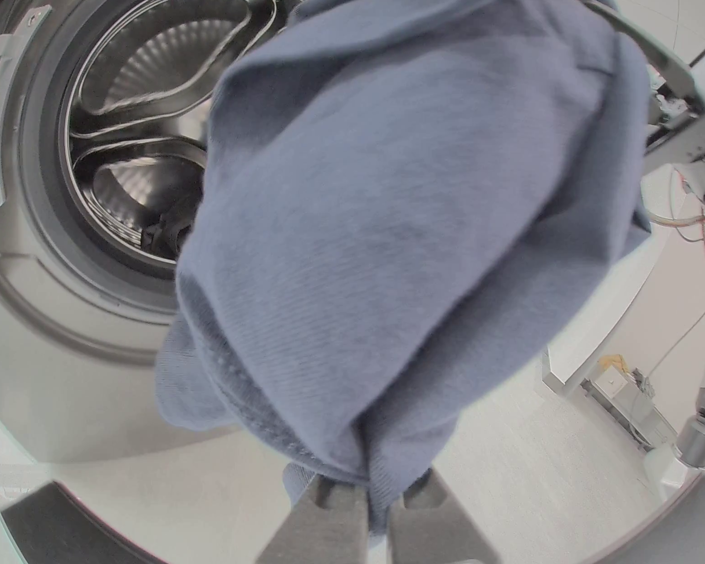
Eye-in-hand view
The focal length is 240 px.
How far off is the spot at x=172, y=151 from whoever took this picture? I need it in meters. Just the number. 0.309
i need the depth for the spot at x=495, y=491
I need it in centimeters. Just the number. 43.3
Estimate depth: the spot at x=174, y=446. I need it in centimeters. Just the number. 28.8
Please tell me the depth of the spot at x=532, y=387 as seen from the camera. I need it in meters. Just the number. 1.123
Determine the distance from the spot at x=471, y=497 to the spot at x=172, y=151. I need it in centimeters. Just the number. 96.3
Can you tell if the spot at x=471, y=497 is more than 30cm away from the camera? yes
